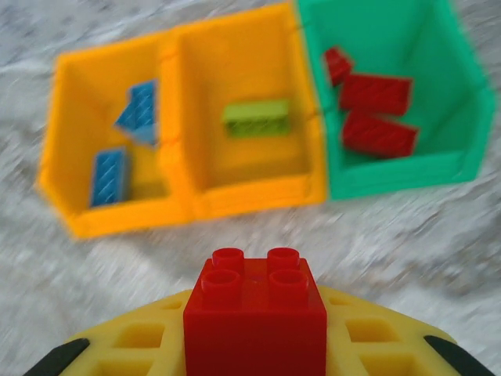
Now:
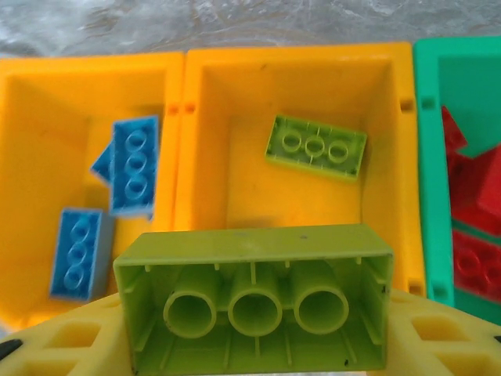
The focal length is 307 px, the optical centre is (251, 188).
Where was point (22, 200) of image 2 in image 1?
[72, 138]
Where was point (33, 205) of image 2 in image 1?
[78, 143]
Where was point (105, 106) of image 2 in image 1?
[121, 83]
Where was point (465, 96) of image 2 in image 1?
[341, 32]
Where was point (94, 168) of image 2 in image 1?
[116, 122]
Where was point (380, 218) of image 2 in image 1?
[299, 100]
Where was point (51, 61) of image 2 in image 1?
[89, 50]
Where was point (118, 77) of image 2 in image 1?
[130, 52]
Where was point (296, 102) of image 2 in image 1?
[241, 56]
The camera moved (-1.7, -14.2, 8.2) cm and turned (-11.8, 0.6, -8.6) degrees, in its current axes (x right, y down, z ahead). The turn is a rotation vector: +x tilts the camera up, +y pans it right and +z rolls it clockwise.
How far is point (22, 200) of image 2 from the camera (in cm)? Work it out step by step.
Same point in image 1: (72, 138)
Lens distortion: small
Corrected for the turn = (72, 138) rotated by (11.8, -0.6, 8.6) degrees = (71, 40)
Parallax in y = 40 - 200 = -160 px
Pixels from centre = 40 - 188 = -148 px
Depth = (focal length * move down - pixels from centre * move ahead) / parallax = (307 * (-14.2) - (-148) * 8.2) / (-160) = (-4359.4 - (-1213.6)) / (-160) = -3145.8 / (-160) = 19.7 cm
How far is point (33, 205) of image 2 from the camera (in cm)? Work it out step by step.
Same point in image 1: (78, 143)
Lens distortion: small
Corrected for the turn = (78, 143) rotated by (11.8, -0.6, 8.6) degrees = (77, 47)
Parallax in y = 47 - 205 = -158 px
Pixels from centre = 47 - 188 = -141 px
Depth = (focal length * move down - pixels from centre * move ahead) / parallax = (307 * (-14.2) - (-141) * 8.2) / (-158) = (-4359.4 - (-1156.2)) / (-158) = -3203.2 / (-158) = 20.3 cm
